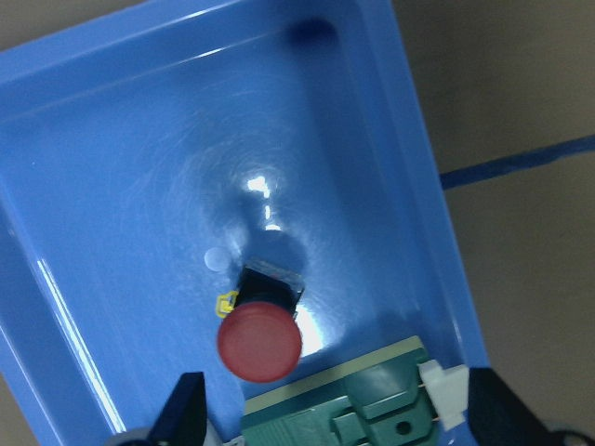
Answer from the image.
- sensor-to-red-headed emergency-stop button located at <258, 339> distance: 7.5 inches
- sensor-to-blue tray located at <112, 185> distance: 9.8 inches
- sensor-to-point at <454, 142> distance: 9.7 inches
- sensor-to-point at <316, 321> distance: 10.5 inches
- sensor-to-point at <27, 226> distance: 9.9 inches
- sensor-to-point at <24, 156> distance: 9.6 inches
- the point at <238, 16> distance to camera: 8.5 inches
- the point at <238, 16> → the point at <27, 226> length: 6.7 inches
